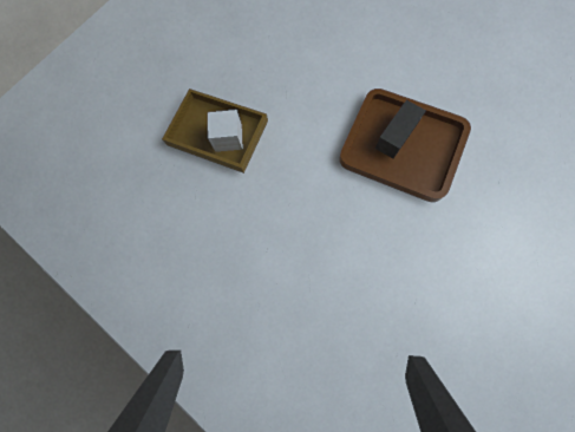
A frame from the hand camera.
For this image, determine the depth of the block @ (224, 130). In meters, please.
0.360 meters
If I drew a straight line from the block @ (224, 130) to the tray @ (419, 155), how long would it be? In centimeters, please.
21.8 centimeters
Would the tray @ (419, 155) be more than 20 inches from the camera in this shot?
no
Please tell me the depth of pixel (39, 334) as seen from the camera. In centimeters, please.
126.7 centimeters
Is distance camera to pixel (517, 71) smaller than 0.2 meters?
no
